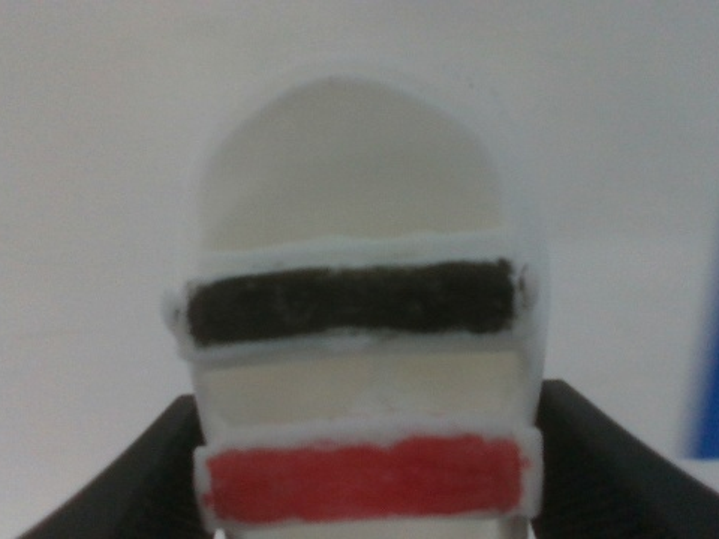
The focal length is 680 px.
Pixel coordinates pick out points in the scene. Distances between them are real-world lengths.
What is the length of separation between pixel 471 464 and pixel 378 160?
0.071 metres

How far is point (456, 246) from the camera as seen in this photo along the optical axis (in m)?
0.097

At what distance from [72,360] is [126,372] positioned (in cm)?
1.6

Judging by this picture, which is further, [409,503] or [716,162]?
[716,162]

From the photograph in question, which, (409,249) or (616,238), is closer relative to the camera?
(409,249)

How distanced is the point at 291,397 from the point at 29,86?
0.446 feet

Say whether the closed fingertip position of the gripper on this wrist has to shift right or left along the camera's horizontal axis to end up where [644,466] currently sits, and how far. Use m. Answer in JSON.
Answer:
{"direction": "right", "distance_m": 0.034}

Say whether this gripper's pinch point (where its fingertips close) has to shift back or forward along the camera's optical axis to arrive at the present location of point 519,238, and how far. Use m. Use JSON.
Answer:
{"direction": "forward", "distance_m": 0.075}

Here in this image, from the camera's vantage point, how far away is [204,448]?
106 mm

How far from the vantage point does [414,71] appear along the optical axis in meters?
0.183

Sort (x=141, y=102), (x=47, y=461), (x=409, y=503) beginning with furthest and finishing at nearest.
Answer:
(x=47, y=461) → (x=141, y=102) → (x=409, y=503)

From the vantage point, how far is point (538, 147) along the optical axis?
0.625 feet

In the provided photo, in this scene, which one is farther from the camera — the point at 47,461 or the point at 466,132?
the point at 47,461

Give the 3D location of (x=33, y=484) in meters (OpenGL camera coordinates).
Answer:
(-0.105, -0.069, -0.219)

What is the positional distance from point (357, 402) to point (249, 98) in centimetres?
11.5

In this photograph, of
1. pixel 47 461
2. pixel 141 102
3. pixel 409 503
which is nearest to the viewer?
pixel 409 503

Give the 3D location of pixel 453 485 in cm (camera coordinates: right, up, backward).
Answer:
(1.2, -2.8, -8.8)

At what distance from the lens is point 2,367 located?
0.678 feet

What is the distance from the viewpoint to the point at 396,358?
0.305 feet

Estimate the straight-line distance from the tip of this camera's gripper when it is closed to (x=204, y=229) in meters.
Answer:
0.054

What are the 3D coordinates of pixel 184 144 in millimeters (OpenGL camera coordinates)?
(-48, 34, -187)

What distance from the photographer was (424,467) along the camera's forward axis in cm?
8.8

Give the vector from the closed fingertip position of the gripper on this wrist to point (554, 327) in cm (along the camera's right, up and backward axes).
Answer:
(5.6, 1.4, -8.6)

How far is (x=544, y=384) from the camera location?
12.0 centimetres

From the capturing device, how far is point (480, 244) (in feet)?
0.324

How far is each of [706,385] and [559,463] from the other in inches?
5.25
